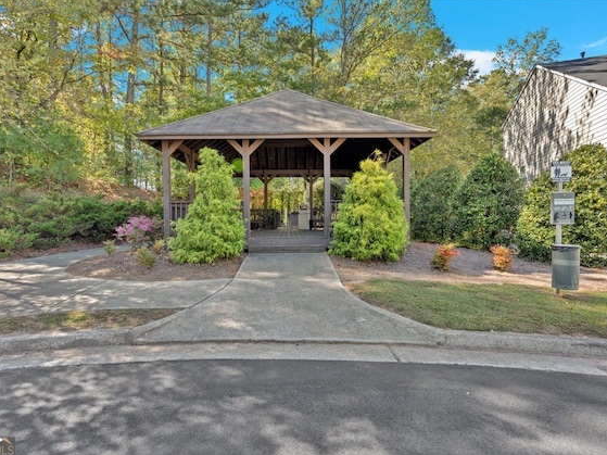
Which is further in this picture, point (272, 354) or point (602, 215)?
point (602, 215)

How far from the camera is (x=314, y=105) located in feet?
32.3

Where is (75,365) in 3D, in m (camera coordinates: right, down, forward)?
(-2.04, 1.23, 2.88)

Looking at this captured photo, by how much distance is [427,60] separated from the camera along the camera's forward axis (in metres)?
20.6

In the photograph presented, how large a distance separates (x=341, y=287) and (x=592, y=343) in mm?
2995

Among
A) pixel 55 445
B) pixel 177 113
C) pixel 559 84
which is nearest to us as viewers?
pixel 55 445

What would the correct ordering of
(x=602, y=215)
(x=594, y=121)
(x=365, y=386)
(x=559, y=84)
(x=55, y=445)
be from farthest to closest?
(x=559, y=84)
(x=594, y=121)
(x=602, y=215)
(x=365, y=386)
(x=55, y=445)

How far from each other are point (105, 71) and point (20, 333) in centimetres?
1697

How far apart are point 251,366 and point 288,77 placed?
54.9 ft

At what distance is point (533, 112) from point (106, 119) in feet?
70.3

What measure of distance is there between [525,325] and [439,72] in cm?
2040

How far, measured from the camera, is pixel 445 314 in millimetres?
4053

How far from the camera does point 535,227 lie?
7.92 m

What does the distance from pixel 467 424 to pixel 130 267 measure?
20.9 ft

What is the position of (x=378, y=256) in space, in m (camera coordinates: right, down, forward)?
(1.64, 0.65, 7.32)

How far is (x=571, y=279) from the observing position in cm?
487

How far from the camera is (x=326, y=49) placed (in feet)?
59.5

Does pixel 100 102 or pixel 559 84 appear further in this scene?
pixel 100 102

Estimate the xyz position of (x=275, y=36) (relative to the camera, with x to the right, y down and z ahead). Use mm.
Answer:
(-1500, -10041, 17373)

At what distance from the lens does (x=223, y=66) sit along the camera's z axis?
18227 mm

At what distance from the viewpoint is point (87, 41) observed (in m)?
16.7

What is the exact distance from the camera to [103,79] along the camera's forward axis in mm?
17904

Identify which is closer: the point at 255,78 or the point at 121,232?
the point at 121,232
